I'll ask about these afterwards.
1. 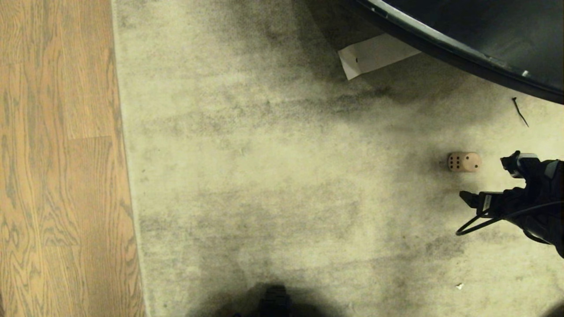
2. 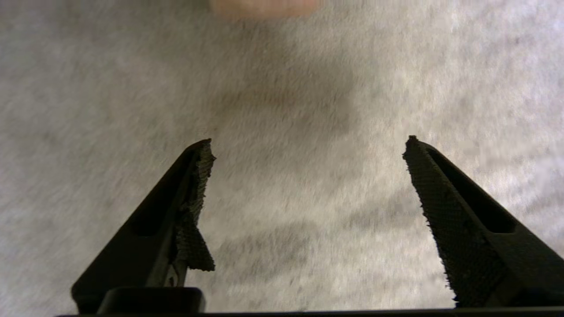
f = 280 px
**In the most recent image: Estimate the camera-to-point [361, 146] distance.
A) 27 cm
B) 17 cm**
B

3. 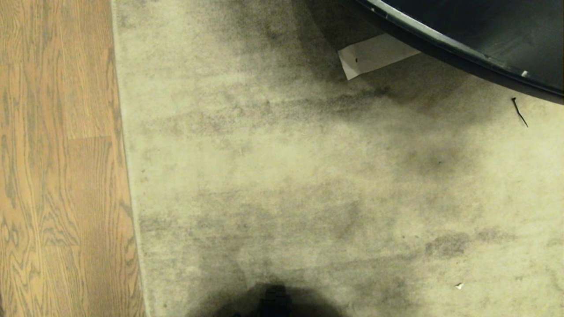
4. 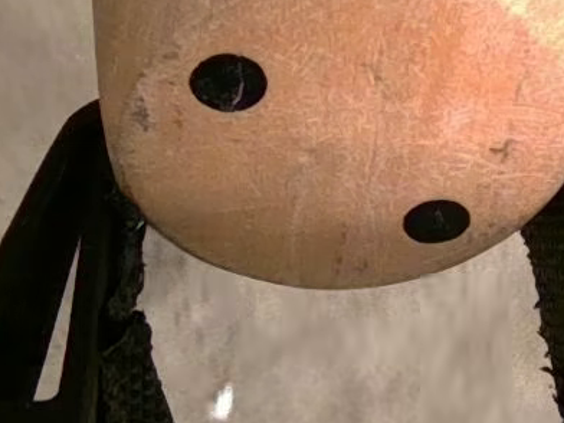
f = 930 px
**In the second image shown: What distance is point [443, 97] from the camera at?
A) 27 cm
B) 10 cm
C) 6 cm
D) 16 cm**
D

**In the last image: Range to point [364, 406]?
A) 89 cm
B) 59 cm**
B

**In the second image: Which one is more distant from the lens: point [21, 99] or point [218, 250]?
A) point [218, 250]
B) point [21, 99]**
A

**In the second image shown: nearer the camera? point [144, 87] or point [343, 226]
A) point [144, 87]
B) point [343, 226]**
A

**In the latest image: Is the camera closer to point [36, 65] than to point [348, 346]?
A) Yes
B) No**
A

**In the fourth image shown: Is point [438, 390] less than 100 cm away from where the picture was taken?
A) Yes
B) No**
A

